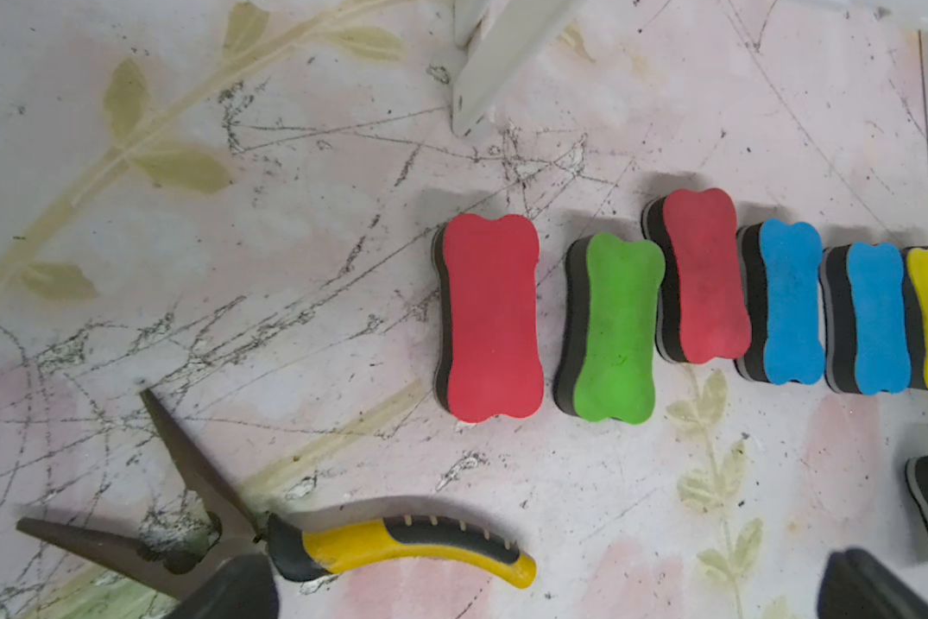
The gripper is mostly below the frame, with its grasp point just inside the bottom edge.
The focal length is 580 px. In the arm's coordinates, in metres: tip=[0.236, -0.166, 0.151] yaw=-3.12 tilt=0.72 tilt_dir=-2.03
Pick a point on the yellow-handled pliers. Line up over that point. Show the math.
Yellow-handled pliers: pixel (309, 556)
Spot straight below the gripper: (412, 455)
Offset right in the image ≈ -0.036 m
Offset up in the image ≈ -0.025 m
Image right, in the arm's axes = (cos(yaw), sin(yaw)) = (cos(-3.12), sin(-3.12)) = (-1.000, -0.022)
Image up, in the arm's axes = (-sin(yaw), cos(yaw)) = (0.022, -1.000)
Move = offset right × image right + offset up × image up = -0.036 × (-1.000, -0.022) + (-0.025) × (0.022, -1.000) = (0.035, 0.026) m
Goal = tip + move = (0.236, -0.166) + (0.035, 0.026) = (0.271, -0.140) m
Distance to move = √(0.035² + 0.026²) = 0.044 m
Already lined up (within 0.02 m)? 0.044 ≥ 0.02, so no
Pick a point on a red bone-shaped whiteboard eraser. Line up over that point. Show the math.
Red bone-shaped whiteboard eraser: pixel (487, 254)
Spot straight below the gripper: (412, 455)
Offset right in the image ≈ 0.022 m
Offset up in the image ≈ 0.071 m
Image right, in the arm's axes = (cos(yaw), sin(yaw)) = (cos(-3.12), sin(-3.12)) = (-1.000, -0.022)
Image up, in the arm's axes = (-sin(yaw), cos(yaw)) = (0.022, -1.000)
Move = offset right × image right + offset up × image up = 0.022 × (-1.000, -0.022) + 0.071 × (0.022, -1.000) = (-0.020, -0.071) m
Goal = tip + move = (0.236, -0.166) + (-0.020, -0.071) = (0.216, -0.237) m
Distance to move = √((-0.020)² + (-0.071)²) = 0.074 m
Already lined up (within 0.02 m)? 0.074 ≥ 0.02, so no
